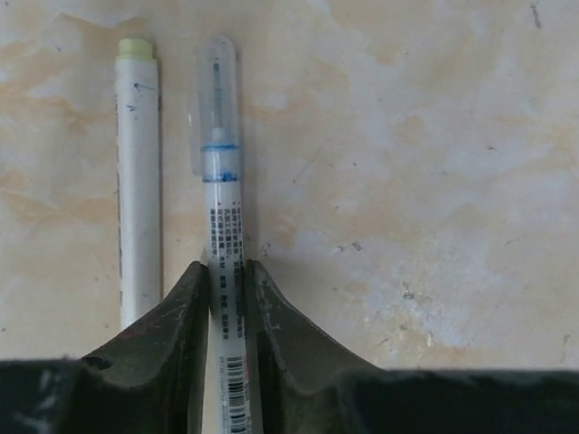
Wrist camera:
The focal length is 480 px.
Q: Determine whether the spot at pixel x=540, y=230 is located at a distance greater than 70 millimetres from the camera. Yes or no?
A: Yes
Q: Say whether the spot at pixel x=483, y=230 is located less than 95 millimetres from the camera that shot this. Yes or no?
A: No
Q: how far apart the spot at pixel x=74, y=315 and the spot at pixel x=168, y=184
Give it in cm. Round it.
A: About 5 centimetres
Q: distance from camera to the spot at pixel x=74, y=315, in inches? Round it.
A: About 6 inches
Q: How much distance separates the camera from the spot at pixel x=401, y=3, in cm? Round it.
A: About 14 centimetres
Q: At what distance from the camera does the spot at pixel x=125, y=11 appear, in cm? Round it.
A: About 14 centimetres
